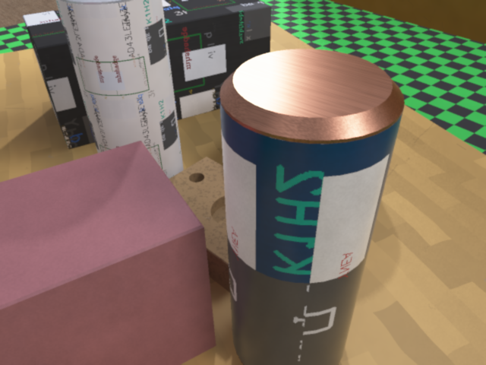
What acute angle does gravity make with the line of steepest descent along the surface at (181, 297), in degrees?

0

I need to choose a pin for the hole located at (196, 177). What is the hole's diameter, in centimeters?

1.0

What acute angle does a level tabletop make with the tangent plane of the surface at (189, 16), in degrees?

1

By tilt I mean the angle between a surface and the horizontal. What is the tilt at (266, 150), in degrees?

90

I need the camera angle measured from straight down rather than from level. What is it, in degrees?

52

